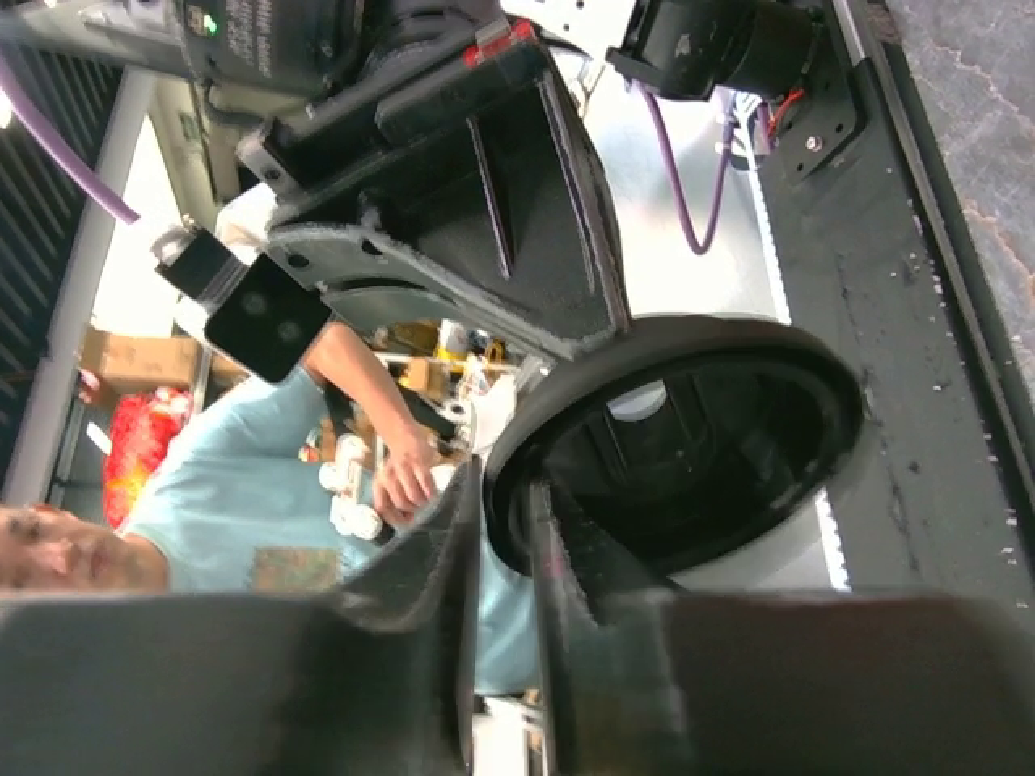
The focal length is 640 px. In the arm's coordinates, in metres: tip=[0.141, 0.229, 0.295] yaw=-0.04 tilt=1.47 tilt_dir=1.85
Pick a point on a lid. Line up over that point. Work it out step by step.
Lid: pixel (696, 429)
Where the gripper would land: (752, 493)
Gap right in the picture ≈ 0.001 m
Gap up in the picture ≈ 0.016 m
Picture right, in the arm's axes = (cos(yaw), sin(yaw)) = (cos(-0.04), sin(-0.04)) = (0.999, -0.040)
Picture up, in the arm's axes = (-sin(yaw), cos(yaw)) = (0.040, 0.999)
Move = gap right · picture right + gap up · picture up = 0.001 · (0.999, -0.040) + 0.016 · (0.040, 0.999) = (0.002, 0.016) m
Target = tip + move = (0.141, 0.229) + (0.002, 0.016) = (0.143, 0.245) m
Distance to move = √(0.002² + 0.016²) = 0.016 m
Already lined up (within 0.02 m)? 0.016 < 0.02, so yes
